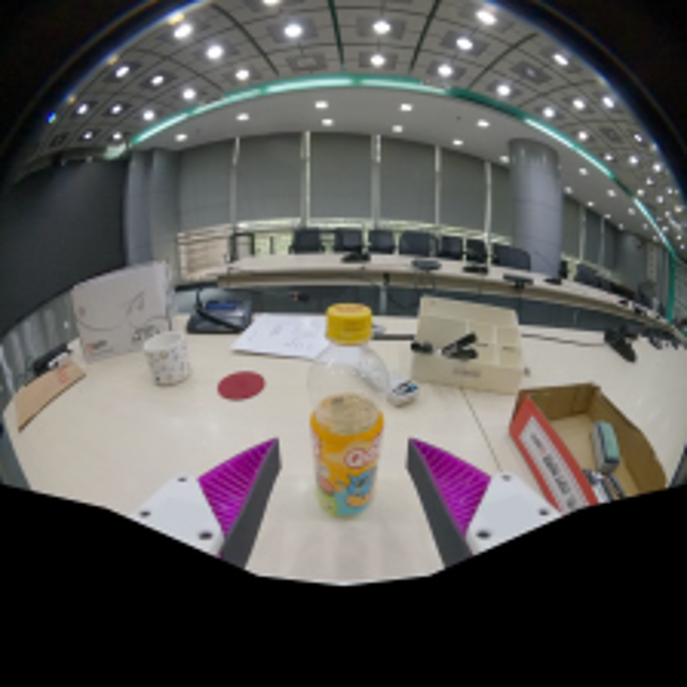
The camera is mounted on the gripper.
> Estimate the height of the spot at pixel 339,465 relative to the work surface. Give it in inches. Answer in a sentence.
Relative to the work surface, the height of the spot at pixel 339,465 is 3.7 inches.
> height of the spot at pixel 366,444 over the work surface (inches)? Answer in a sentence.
Measured up from the work surface, the spot at pixel 366,444 is at 4.5 inches.
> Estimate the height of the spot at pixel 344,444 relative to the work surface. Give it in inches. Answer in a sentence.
The spot at pixel 344,444 is 4.6 inches above the work surface.
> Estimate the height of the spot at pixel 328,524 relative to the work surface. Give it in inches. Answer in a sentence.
Relative to the work surface, the height of the spot at pixel 328,524 is 0.0 inches.
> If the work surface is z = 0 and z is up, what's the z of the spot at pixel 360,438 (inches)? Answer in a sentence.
Relative to the work surface, the height of the spot at pixel 360,438 is 4.7 inches.
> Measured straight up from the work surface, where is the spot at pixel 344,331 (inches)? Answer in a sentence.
The spot at pixel 344,331 is 7.9 inches above the work surface.
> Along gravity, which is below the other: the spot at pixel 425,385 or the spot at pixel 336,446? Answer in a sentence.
Of the spot at pixel 425,385 and the spot at pixel 336,446, the spot at pixel 425,385 is lower.
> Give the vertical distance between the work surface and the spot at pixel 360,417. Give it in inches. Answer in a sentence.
The spot at pixel 360,417 is 5.5 inches above the work surface.
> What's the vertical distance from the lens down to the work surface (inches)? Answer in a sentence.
The lens's height over the work surface is 10.4 inches.
